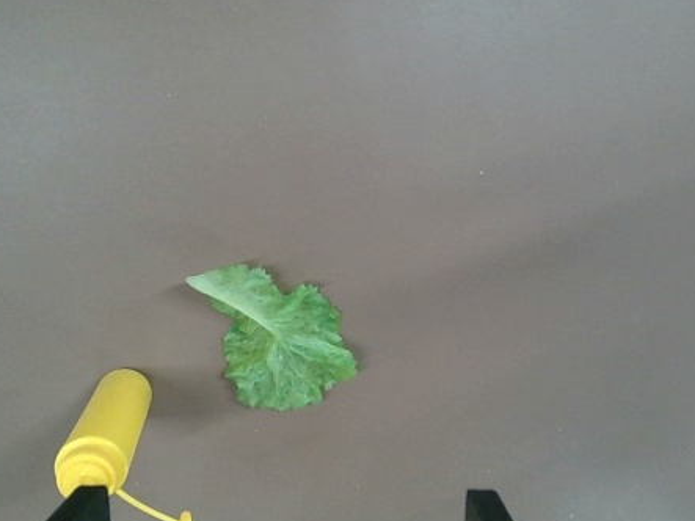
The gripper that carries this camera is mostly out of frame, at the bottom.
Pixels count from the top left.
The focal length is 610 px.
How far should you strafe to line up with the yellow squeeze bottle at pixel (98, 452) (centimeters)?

left: 14.4 centimeters

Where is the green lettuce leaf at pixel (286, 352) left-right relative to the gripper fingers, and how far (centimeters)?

left: 2.7 centimeters

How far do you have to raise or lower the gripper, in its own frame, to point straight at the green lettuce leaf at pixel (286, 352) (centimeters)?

down: 4.4 centimeters

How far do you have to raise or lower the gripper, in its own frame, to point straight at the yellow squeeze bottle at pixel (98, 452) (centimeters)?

down: 8.0 centimeters

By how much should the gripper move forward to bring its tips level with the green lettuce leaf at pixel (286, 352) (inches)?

roughly 14.6 inches

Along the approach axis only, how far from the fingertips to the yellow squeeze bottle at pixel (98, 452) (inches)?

roughly 9.1 inches

